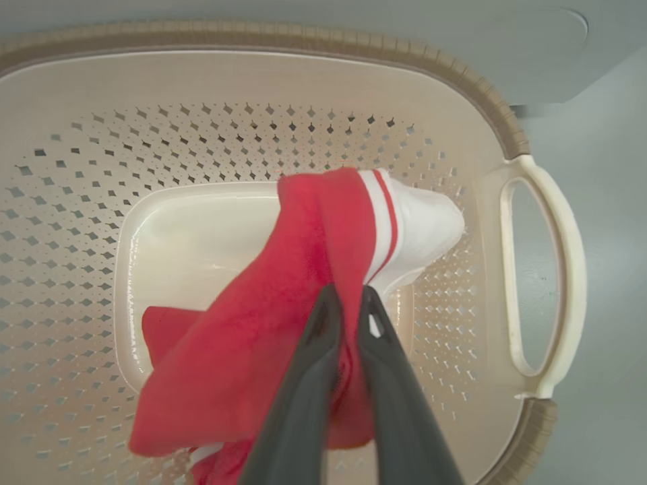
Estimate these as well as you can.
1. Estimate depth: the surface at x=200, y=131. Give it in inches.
7.6
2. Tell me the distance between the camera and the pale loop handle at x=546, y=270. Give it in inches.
10.7
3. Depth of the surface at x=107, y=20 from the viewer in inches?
5.4
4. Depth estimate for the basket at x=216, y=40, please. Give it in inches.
5.6
